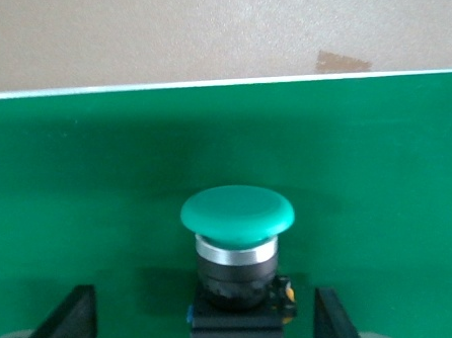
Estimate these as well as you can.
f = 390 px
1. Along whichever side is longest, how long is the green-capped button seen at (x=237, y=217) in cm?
I'd put the green-capped button seen at (x=237, y=217) at 4.0 centimeters.
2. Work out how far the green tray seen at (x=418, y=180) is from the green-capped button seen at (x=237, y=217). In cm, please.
About 7.1 centimeters.
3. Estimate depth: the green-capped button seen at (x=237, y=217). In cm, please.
Approximately 13.6 centimeters.
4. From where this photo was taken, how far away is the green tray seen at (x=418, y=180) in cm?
I'd estimate 14.8 centimeters.
